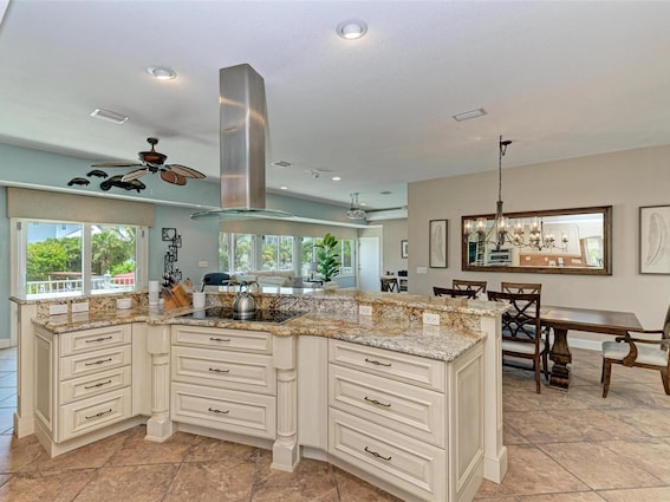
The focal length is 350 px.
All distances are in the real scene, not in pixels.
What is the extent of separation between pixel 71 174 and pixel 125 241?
157 cm

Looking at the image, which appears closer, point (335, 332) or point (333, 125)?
point (335, 332)

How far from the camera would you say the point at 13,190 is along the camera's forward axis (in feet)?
15.4

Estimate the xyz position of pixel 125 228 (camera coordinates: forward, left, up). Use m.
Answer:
(6.01, 3.66, 0.39)

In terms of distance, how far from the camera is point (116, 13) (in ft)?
6.25

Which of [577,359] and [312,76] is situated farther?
[577,359]

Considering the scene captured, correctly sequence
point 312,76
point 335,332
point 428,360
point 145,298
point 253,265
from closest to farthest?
point 428,360 < point 335,332 < point 312,76 < point 145,298 < point 253,265

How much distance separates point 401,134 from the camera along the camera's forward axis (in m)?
3.94

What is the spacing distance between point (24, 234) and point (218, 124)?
3.72 meters

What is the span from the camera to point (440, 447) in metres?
1.75

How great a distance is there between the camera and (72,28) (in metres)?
2.03

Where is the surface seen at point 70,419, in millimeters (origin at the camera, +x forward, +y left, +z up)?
(2316, 1796, -1145)

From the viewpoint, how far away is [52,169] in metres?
4.54

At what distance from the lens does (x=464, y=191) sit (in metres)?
5.94

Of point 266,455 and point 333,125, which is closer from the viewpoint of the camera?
point 266,455

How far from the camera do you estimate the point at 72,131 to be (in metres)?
3.74

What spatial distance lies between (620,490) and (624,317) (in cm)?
217

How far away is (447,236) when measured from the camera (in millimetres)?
6114

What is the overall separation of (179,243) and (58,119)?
345cm

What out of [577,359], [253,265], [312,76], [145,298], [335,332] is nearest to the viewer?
[335,332]

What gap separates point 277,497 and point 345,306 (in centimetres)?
129

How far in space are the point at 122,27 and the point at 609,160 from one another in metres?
5.62

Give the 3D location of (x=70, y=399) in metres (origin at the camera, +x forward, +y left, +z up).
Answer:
(2.32, 1.80, -1.01)
